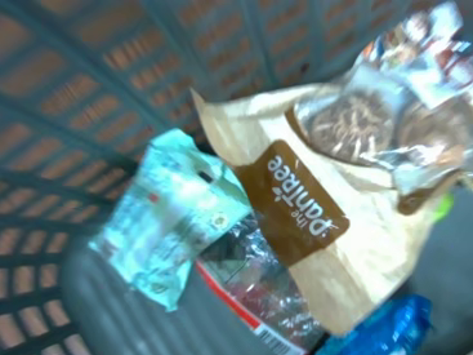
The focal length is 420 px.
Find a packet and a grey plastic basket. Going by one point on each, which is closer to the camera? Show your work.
Packet: pixel (183, 204), depth ~ 27.2 cm
Grey plastic basket: pixel (32, 88), depth ~ 17.1 cm
Comparison: 17.1 < 27.2
Closer: grey plastic basket
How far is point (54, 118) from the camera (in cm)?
19.4
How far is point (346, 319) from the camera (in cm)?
23.7
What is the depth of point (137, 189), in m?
0.273
